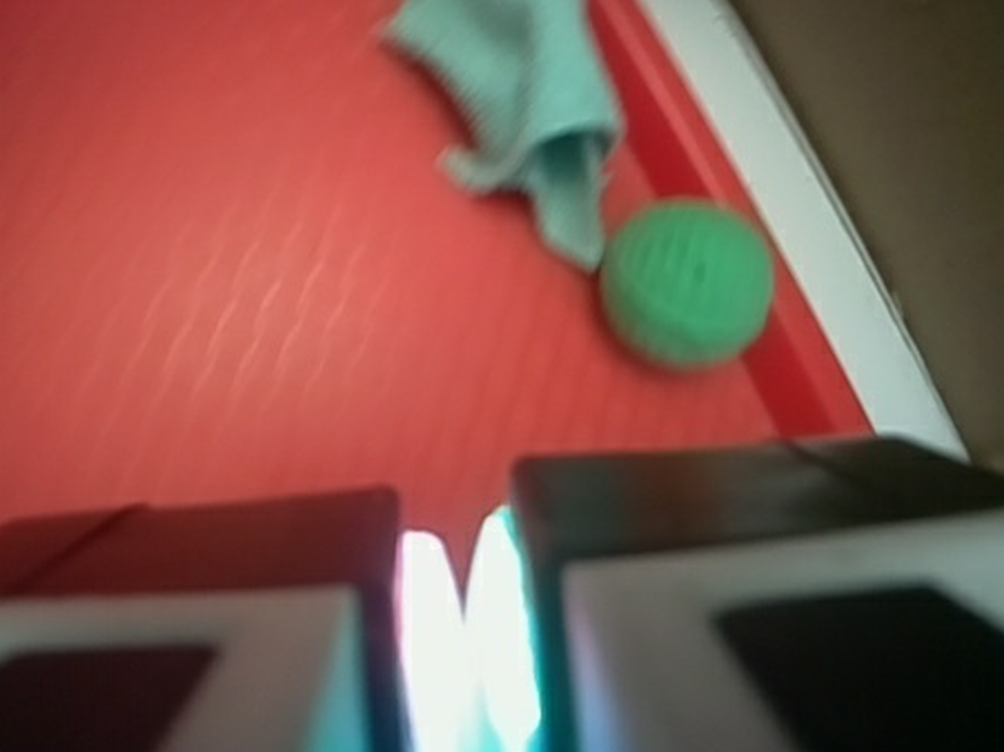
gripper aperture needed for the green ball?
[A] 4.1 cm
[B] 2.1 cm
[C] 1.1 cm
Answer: A
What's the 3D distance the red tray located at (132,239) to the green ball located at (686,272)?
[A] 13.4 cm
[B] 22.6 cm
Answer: A
